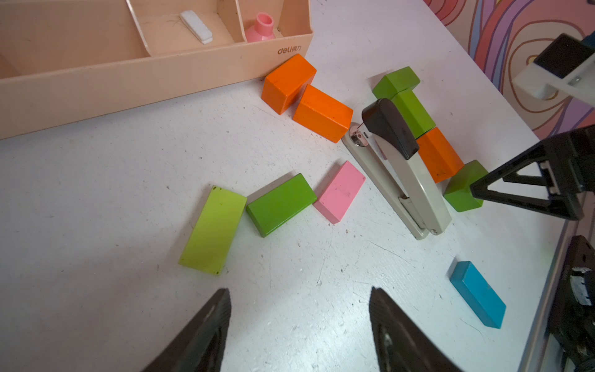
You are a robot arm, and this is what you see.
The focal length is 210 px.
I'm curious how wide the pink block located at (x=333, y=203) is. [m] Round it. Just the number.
0.03

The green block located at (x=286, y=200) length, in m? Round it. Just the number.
0.06

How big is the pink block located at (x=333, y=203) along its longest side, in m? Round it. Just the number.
0.06

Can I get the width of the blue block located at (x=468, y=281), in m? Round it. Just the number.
0.03

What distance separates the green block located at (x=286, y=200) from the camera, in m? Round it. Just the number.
0.19

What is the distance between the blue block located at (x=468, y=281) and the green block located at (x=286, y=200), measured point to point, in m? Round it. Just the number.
0.21

